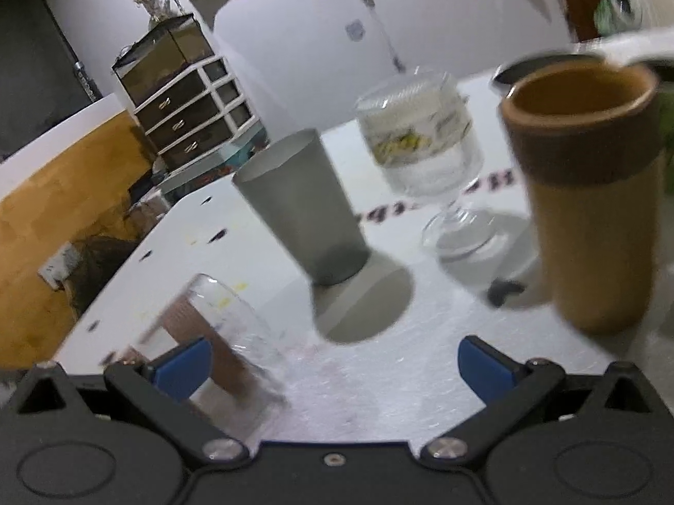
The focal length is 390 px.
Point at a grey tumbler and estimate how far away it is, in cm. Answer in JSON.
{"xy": [291, 183], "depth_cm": 25.5}
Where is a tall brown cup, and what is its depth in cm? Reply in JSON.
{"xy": [582, 124], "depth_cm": 10.3}
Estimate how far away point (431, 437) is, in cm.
16.8
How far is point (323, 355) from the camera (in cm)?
25.1
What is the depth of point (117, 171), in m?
1.293
